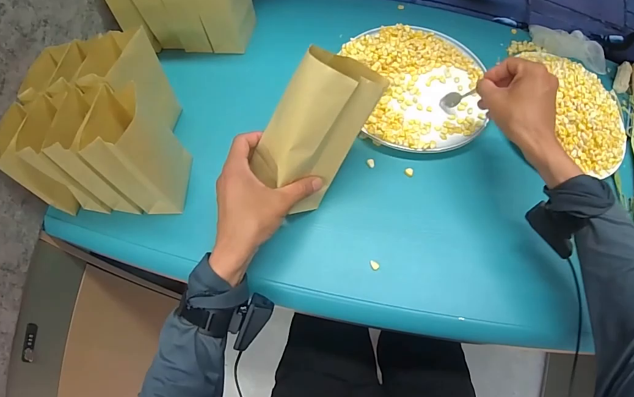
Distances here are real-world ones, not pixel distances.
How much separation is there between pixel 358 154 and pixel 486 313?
269 millimetres

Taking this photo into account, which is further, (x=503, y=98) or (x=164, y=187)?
(x=164, y=187)

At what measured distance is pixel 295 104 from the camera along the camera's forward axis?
0.371 metres

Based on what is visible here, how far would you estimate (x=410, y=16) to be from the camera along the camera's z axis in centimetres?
62.6

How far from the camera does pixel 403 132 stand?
1.646 ft

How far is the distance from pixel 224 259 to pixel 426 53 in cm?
44.3

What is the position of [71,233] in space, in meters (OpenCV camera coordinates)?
(-0.409, 0.054, 0.524)

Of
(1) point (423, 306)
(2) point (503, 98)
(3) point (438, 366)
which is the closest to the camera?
(2) point (503, 98)

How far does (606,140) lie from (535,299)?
27.8 cm

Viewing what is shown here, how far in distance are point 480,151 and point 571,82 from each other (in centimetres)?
19.2

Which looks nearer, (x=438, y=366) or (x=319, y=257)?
(x=319, y=257)

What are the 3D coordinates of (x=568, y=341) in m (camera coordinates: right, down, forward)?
(0.308, 0.175, 0.362)

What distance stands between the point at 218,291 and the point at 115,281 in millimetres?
517

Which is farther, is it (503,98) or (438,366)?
(438,366)

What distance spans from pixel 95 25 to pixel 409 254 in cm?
63.8

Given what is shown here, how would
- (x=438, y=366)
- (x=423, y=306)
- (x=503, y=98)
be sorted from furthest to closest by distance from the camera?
(x=438, y=366)
(x=423, y=306)
(x=503, y=98)

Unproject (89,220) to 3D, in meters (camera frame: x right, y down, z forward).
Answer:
(-0.364, 0.031, 0.519)

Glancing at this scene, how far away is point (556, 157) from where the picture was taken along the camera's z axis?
33.0cm

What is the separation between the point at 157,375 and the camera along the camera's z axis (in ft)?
1.177

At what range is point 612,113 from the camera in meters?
0.454

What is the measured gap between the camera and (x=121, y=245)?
530mm

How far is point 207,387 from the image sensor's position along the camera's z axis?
0.381 m

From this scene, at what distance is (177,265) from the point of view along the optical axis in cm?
54.1
